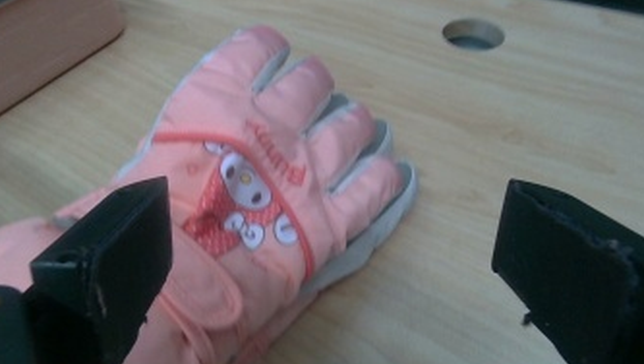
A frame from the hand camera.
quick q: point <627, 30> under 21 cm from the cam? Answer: No
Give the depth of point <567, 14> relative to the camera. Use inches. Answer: 14.8 in
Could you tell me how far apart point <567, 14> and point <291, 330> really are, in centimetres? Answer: 35.7 cm
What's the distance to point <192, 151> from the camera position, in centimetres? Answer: 16.3 cm
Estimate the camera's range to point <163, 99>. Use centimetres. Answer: 32.1 cm
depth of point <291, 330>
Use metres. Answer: 0.205 m
